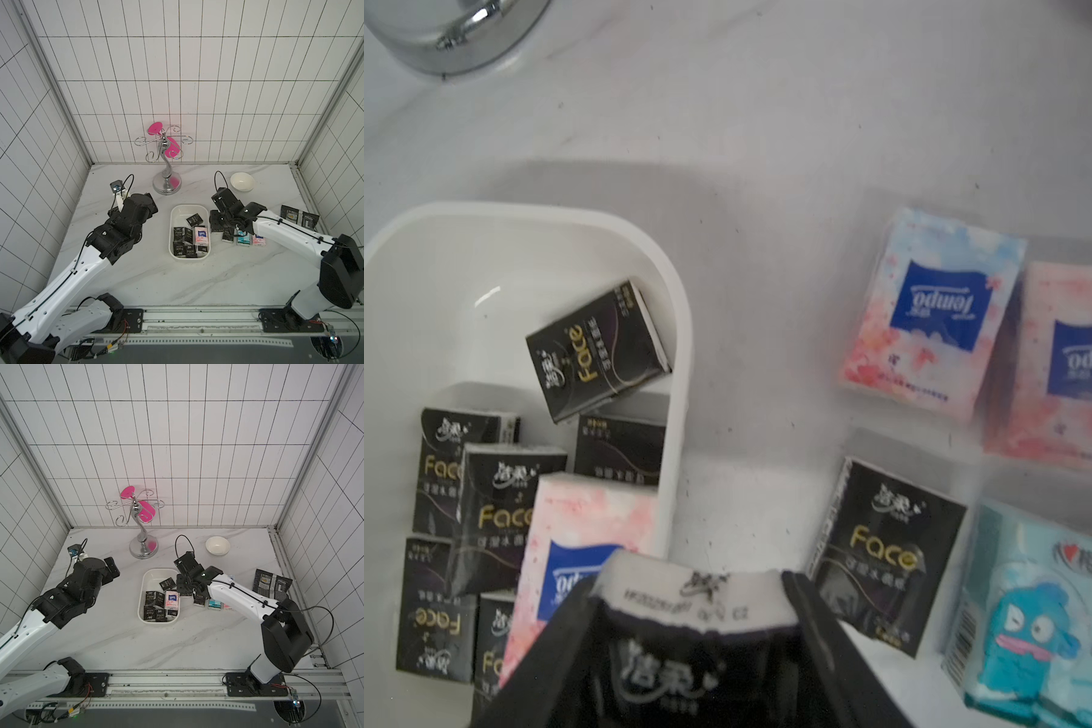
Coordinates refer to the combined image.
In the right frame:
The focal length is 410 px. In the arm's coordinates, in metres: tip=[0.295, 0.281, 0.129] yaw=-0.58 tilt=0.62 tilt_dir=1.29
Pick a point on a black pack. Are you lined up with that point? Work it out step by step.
Black pack: at (696, 661)
Where the gripper would land if lowered straight down: (697, 597)
Gap right in the image ~ 0.005 m
Gap up in the image ~ 0.002 m
Image right, in the arm's axes = (cos(yaw), sin(yaw)) = (cos(-0.58), sin(-0.58)) = (0.836, -0.548)
Image up, in the arm's axes = (-sin(yaw), cos(yaw)) = (0.548, 0.836)
Move = gap right * image right + gap up * image up = 0.005 * (0.836, -0.548) + 0.002 * (0.548, 0.836) = (0.005, -0.001) m
Goal = tip + move = (0.295, 0.281) + (0.005, -0.001) = (0.300, 0.280) m
Length of the move = sqrt(0.005**2 + (-0.001)**2) = 0.005 m
Lined up (within 0.02 m)? 0.005 < 0.02, so yes
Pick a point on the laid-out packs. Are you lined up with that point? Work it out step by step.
Laid-out packs: at (1082, 371)
Where the gripper would land if lowered straight down: (697, 597)
Gap right in the image ~ 0.133 m
Gap up in the image ~ 0.056 m
Image right, in the arm's axes = (cos(yaw), sin(yaw)) = (cos(-0.58), sin(-0.58)) = (0.836, -0.548)
Image up, in the arm's axes = (-sin(yaw), cos(yaw)) = (0.548, 0.836)
Move = gap right * image right + gap up * image up = 0.133 * (0.836, -0.548) + 0.056 * (0.548, 0.836) = (0.142, -0.026) m
Goal = tip + move = (0.295, 0.281) + (0.142, -0.026) = (0.437, 0.255) m
Length of the move = sqrt(0.142**2 + (-0.026)**2) = 0.144 m
Lined up (within 0.02 m)? 0.144 >= 0.02, so no
